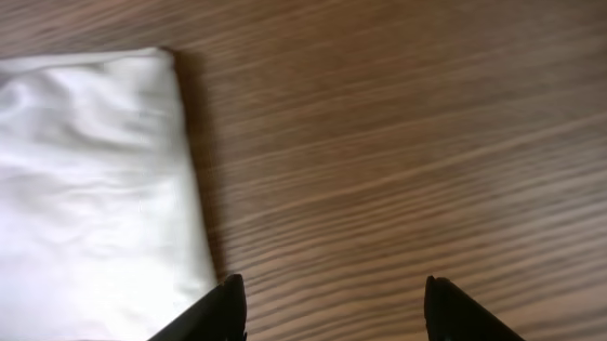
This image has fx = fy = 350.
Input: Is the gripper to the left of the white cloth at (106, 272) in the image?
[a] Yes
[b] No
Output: b
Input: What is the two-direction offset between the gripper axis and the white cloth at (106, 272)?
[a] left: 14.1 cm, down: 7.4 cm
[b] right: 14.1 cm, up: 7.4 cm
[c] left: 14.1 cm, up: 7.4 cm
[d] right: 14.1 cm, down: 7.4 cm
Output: a
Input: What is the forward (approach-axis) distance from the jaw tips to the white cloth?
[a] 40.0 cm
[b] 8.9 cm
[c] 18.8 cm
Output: b
